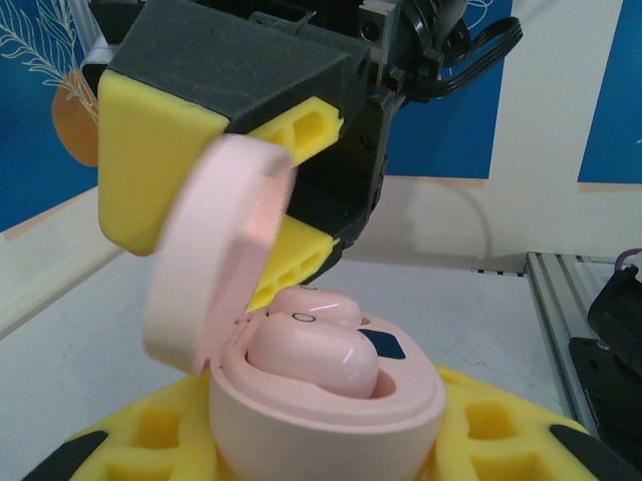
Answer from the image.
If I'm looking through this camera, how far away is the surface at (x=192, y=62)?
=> Around 3 in.
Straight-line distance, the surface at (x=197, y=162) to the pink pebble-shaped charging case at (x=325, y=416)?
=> Around 2 in.
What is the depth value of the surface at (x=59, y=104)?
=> Around 25 in.
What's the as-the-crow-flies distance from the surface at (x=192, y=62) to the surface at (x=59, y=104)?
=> Around 27 in.
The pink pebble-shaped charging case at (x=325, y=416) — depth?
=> Around 2 in.
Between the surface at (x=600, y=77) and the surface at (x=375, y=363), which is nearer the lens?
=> The surface at (x=375, y=363).
